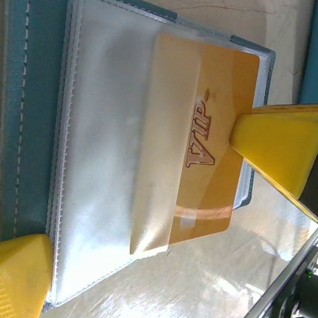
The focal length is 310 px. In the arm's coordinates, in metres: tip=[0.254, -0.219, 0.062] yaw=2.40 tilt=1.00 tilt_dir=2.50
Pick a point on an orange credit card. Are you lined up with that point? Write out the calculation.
Orange credit card: at (209, 124)
Going straight down, the gripper lands at: (125, 213)
Gap right in the image: about 0.042 m
Gap up in the image: about 0.024 m
Image right, in the arm's axes = (cos(yaw), sin(yaw)) = (cos(2.40), sin(2.40)) = (-0.737, 0.675)
Image up, in the arm's axes = (-sin(yaw), cos(yaw)) = (-0.675, -0.737)
Move = gap right * image right + gap up * image up = 0.042 * (-0.737, 0.675) + 0.024 * (-0.675, -0.737) = (-0.047, 0.011) m
Goal = tip + move = (0.254, -0.219) + (-0.047, 0.011) = (0.207, -0.208) m
Distance to move = sqrt((-0.047)^2 + 0.011^2) = 0.048 m
Lined up (within 0.02 m)? 0.048 >= 0.02, so no
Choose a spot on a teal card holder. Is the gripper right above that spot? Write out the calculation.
Teal card holder: at (31, 100)
Going straight down, the gripper lands at: (125, 213)
Gap right in the image: about -0.023 m
Gap up in the image: about 0.047 m
Image right, in the arm's axes = (cos(yaw), sin(yaw)) = (cos(2.40), sin(2.40)) = (-0.737, 0.675)
Image up, in the arm's axes = (-sin(yaw), cos(yaw)) = (-0.675, -0.737)
Move = gap right * image right + gap up * image up = -0.023 * (-0.737, 0.675) + 0.047 * (-0.675, -0.737) = (-0.015, -0.050) m
Goal = tip + move = (0.254, -0.219) + (-0.015, -0.050) = (0.239, -0.269) m
Distance to move = sqrt((-0.015)^2 + (-0.050)^2) = 0.052 m
Lined up (within 0.02 m)? 0.052 >= 0.02, so no
